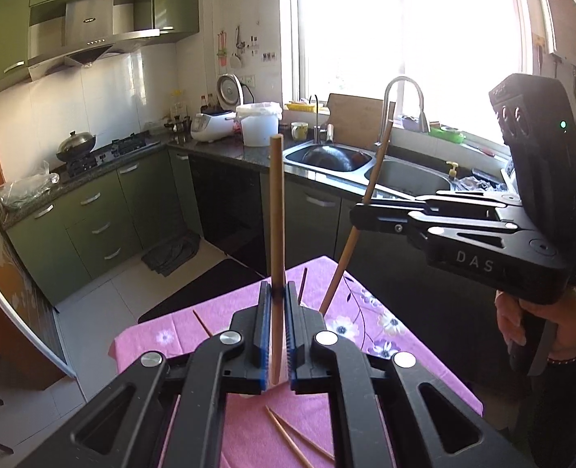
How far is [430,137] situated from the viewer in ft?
3.384

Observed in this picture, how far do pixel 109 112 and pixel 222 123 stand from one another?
1.086m

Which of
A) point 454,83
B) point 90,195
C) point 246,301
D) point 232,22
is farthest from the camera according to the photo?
point 232,22

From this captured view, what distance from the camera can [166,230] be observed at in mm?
1786

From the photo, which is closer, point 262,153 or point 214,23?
point 262,153

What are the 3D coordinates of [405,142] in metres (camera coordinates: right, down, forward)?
(0.608, -0.465, 1.127)

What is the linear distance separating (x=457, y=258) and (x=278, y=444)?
1.311ft

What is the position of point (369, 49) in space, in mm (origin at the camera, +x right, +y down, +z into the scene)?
(473, -1033, 1079)

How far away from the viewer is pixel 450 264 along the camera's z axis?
9.8cm

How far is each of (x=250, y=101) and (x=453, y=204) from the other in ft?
5.618

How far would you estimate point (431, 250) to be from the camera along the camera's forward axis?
0.109 meters

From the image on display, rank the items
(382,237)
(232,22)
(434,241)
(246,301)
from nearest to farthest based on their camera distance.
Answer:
(434,241) < (246,301) < (382,237) < (232,22)

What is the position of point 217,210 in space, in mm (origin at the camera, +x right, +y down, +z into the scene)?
(-424, -140, 1475)

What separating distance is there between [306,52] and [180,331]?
64.86 inches

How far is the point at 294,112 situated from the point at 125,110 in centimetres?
139.7

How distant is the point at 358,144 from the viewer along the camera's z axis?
1.217 m

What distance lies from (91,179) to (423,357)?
68.28 inches

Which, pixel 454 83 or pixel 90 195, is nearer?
pixel 454 83

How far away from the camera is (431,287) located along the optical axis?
0.783 meters

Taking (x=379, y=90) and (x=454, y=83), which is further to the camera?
(x=379, y=90)

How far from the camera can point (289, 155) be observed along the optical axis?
115.1cm

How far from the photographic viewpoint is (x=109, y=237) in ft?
4.567

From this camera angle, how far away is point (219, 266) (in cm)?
167.9
